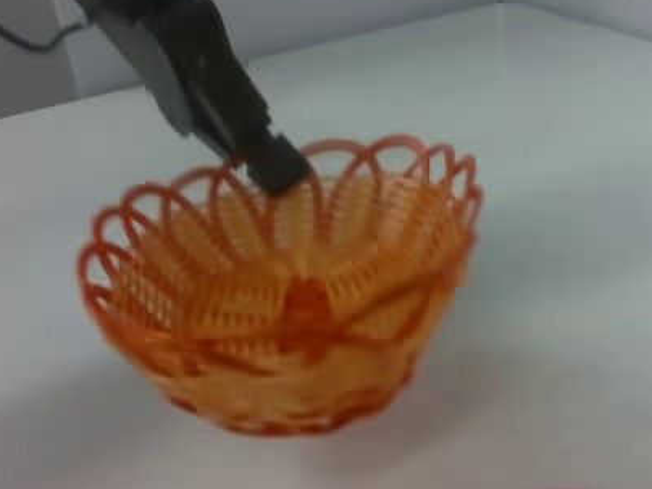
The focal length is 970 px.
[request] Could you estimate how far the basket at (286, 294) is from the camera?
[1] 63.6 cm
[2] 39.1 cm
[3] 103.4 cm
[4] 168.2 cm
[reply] [2] 39.1 cm
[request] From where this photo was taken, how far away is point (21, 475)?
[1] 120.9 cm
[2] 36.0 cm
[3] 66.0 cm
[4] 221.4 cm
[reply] [2] 36.0 cm
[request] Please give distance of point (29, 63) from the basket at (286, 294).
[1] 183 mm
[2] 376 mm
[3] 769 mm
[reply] [3] 769 mm
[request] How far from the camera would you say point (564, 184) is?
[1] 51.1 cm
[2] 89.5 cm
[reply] [1] 51.1 cm
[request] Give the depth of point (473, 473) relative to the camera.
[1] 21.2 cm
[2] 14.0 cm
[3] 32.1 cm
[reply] [3] 32.1 cm
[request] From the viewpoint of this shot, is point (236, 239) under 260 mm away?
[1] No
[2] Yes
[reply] [1] No
